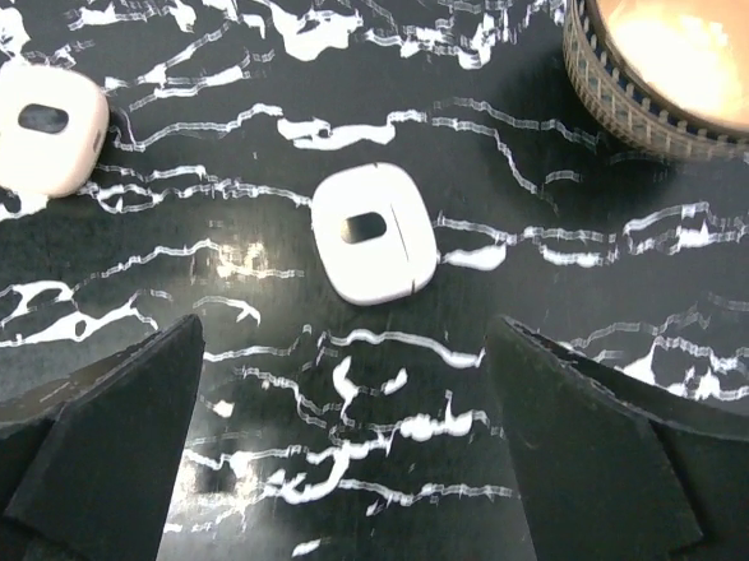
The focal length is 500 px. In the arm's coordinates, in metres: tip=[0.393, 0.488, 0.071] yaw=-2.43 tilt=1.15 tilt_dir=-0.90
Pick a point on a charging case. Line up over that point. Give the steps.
Charging case: at (374, 232)
Where the gripper would land: (328, 346)
Offset right in the picture ≈ 0.016 m
Offset up in the picture ≈ 0.039 m
Picture right, in the arm's axes = (cos(yaw), sin(yaw)) = (cos(-2.43), sin(-2.43)) = (-0.757, -0.653)
Picture up, in the arm's axes = (-sin(yaw), cos(yaw)) = (0.653, -0.757)
Move = offset right · picture right + offset up · picture up = 0.016 · (-0.757, -0.653) + 0.039 · (0.653, -0.757) = (0.013, -0.040) m
Goal = tip + move = (0.393, 0.488) + (0.013, -0.040) = (0.406, 0.448) m
Length of the move = √(0.013² + (-0.040)²) = 0.042 m
Already lined up (within 0.02 m)? 0.042 ≥ 0.02, so no
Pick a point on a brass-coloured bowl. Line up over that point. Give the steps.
Brass-coloured bowl: at (673, 51)
Where the gripper would land: (328, 346)
Offset right in the picture ≈ 0.154 m
Offset up in the picture ≈ 0.130 m
Picture right, in the arm's axes = (cos(yaw), sin(yaw)) = (cos(-2.43), sin(-2.43)) = (-0.757, -0.653)
Picture up, in the arm's axes = (-sin(yaw), cos(yaw)) = (0.653, -0.757)
Move = offset right · picture right + offset up · picture up = 0.154 · (-0.757, -0.653) + 0.130 · (0.653, -0.757) = (-0.032, -0.199) m
Goal = tip + move = (0.393, 0.488) + (-0.032, -0.199) = (0.361, 0.289) m
Length of the move = √((-0.032)² + (-0.199)²) = 0.202 m
Already lined up (within 0.02 m)? 0.202 ≥ 0.02, so no
